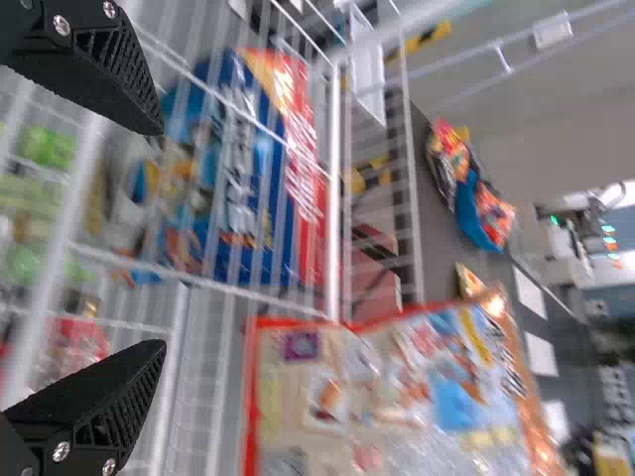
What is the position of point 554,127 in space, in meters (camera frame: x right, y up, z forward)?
(0.882, 0.413, 1.472)

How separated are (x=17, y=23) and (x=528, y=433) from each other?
0.314 m

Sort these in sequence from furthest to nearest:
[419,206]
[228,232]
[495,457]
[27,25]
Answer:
[419,206] → [228,232] → [495,457] → [27,25]

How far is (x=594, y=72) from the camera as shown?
52.14 inches

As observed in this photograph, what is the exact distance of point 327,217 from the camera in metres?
0.436

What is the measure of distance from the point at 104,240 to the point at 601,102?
159.3 cm

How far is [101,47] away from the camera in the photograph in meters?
0.114

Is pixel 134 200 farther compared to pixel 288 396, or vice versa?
pixel 134 200

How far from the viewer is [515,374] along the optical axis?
264 mm

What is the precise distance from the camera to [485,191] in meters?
1.415

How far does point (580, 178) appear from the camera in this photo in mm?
1732

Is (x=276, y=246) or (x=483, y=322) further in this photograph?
(x=276, y=246)

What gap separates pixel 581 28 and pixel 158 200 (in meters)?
1.589

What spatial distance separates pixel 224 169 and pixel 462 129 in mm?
1418

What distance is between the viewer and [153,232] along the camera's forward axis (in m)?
0.404

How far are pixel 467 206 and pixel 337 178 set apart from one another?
1.022 meters

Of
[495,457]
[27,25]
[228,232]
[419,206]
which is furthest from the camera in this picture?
[419,206]

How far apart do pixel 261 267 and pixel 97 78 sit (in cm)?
29.4

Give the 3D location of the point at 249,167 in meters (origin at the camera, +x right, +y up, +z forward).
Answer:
(-0.075, 0.071, 0.405)

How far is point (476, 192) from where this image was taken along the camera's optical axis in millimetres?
1377

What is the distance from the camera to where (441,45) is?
5.926 ft

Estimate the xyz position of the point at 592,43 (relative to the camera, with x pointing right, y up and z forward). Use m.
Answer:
(0.932, 0.665, 1.333)

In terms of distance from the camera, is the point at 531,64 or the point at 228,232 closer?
the point at 228,232
